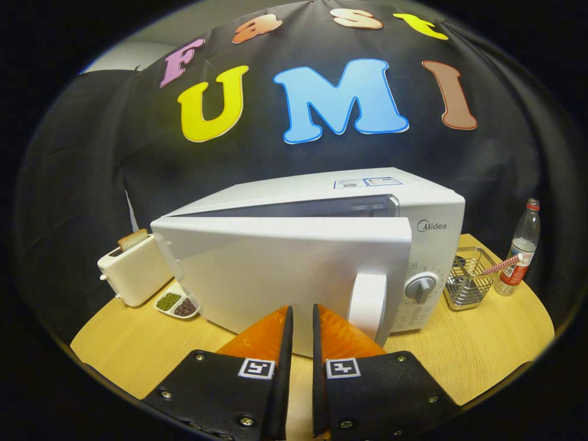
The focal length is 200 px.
Q1. Estimate the distance between the camera and the microwave at (337, 244). [cm]
A1. 11.7 centimetres

Q2. Range to the point at (164, 182) in cm?
A2. 64.0 centimetres

Q3. Checking: how far is the point at (406, 157) from my camera right now in cm?
A3. 44.3 centimetres

